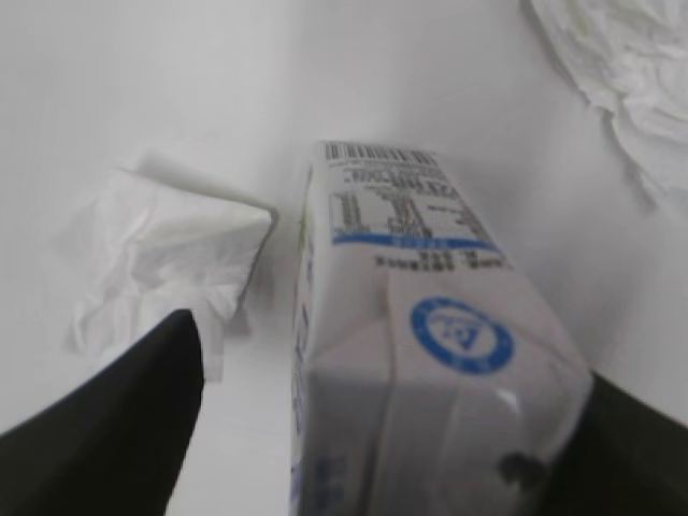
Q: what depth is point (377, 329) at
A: 72mm.
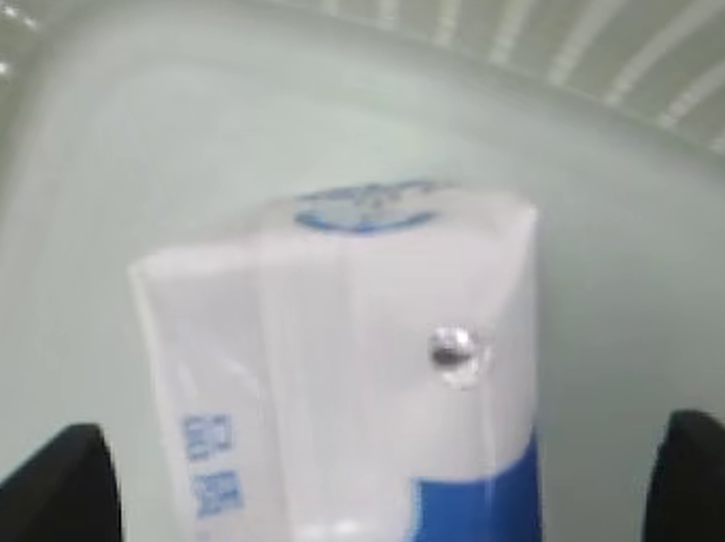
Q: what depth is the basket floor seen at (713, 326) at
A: 187mm.
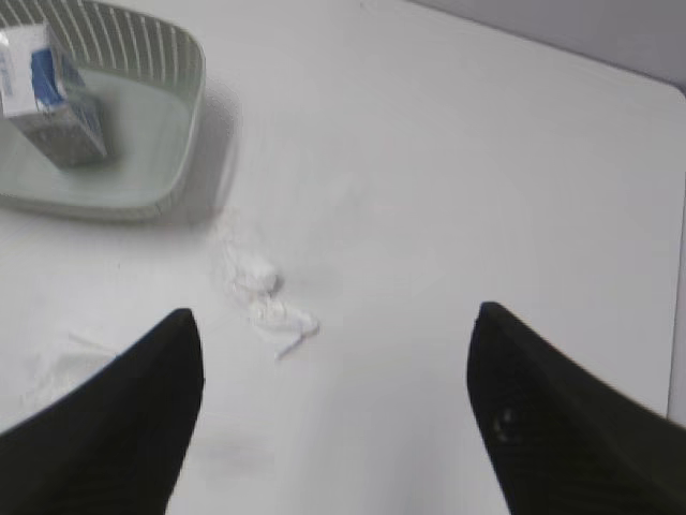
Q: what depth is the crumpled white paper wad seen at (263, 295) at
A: 431mm.
